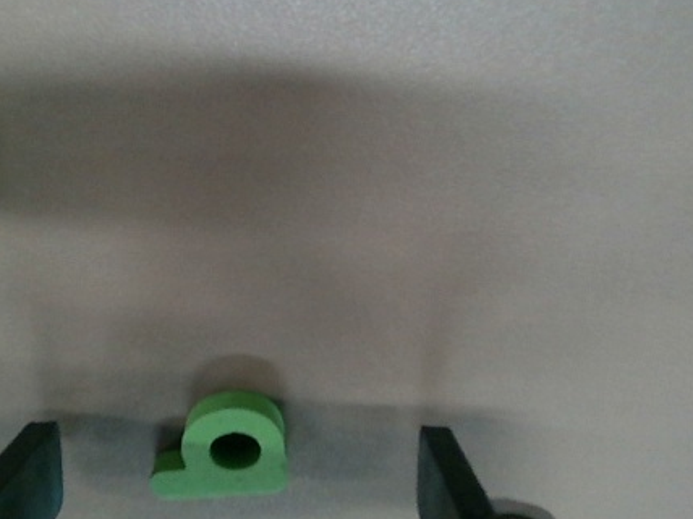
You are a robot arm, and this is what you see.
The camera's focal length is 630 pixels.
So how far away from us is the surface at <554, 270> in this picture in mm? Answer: About 145 mm.
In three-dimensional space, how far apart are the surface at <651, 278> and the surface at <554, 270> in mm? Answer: About 23 mm.
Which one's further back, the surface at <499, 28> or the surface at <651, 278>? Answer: The surface at <651, 278>.
